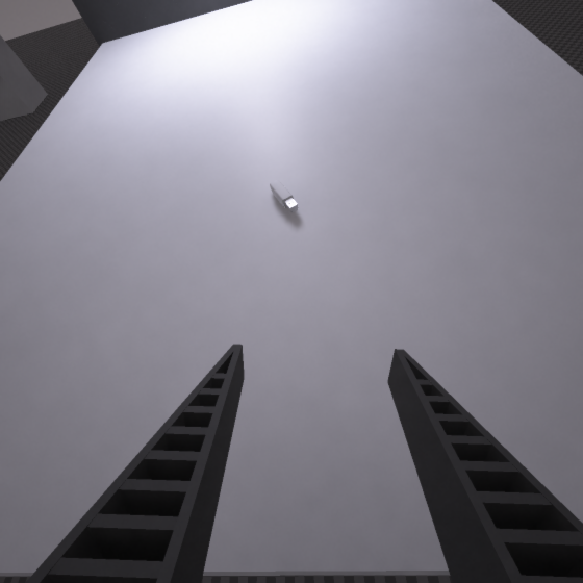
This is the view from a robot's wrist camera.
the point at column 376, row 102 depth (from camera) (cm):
37.1
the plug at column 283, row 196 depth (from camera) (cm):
29.7
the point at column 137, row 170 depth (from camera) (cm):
39.6
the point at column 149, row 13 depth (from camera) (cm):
69.1
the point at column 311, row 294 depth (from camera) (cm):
24.5
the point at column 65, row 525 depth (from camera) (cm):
19.1
